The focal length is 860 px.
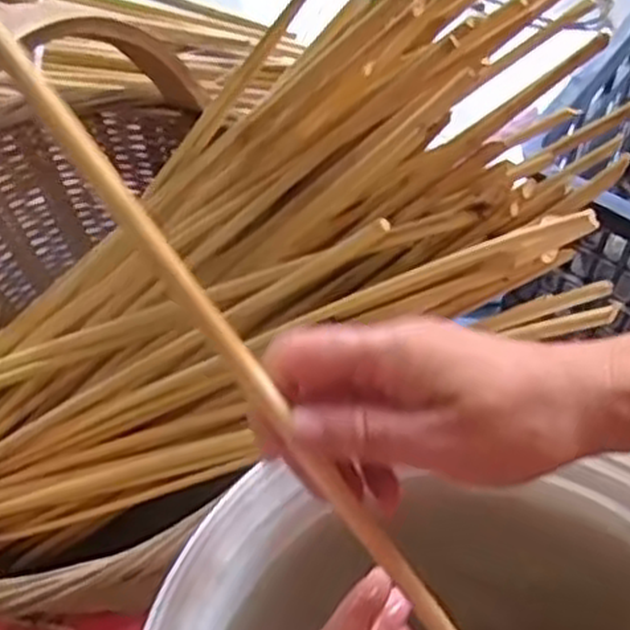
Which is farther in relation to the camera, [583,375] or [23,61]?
[583,375]

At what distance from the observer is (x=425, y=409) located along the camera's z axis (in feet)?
0.97

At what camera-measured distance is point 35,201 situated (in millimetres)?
802

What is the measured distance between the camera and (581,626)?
0.47 meters

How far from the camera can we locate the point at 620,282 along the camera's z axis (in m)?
0.65

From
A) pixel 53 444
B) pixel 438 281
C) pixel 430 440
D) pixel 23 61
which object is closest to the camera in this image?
pixel 23 61

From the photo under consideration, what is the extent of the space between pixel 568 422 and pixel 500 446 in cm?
2.5

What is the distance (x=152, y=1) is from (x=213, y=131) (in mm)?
572

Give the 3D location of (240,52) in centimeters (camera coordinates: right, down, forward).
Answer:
(-9.2, -33.5, 110.9)

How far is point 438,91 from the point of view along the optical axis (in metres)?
0.48

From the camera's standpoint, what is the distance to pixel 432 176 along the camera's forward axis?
0.49 metres

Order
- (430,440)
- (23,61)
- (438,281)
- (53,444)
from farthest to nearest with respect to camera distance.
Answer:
1. (53,444)
2. (438,281)
3. (430,440)
4. (23,61)

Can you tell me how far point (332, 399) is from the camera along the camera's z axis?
31.2 cm

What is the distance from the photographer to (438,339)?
12.20 inches

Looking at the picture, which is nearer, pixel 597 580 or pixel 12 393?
pixel 597 580

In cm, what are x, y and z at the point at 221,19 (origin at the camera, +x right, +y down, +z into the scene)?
(-12.0, -39.1, 115.4)

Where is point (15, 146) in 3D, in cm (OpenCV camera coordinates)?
(-25.1, -14.4, 76.7)

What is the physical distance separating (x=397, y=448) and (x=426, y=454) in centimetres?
1.1

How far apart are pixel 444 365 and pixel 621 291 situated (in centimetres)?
40.5

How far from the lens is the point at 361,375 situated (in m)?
0.31

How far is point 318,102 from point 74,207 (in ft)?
1.23

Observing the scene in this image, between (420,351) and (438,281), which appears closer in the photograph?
(420,351)

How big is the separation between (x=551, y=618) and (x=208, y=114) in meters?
0.45
